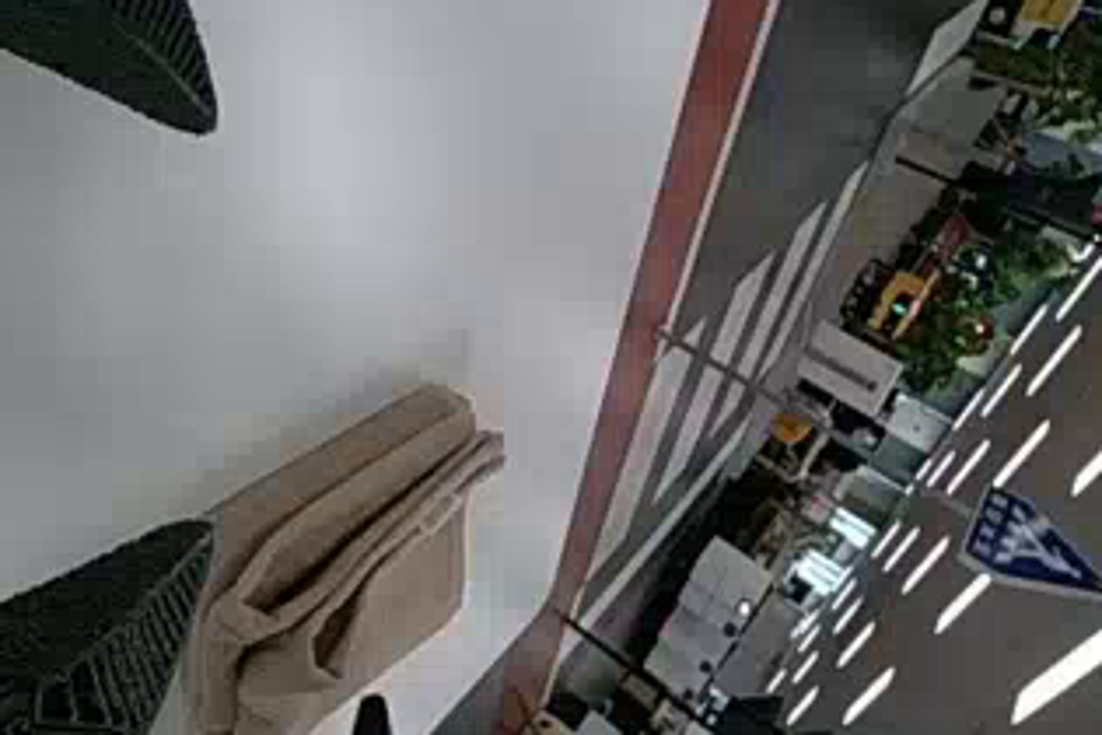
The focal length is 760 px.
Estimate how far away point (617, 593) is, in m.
5.867
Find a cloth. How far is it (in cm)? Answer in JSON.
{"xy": [341, 565], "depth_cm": 37.1}
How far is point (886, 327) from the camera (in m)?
7.778
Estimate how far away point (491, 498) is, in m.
0.596
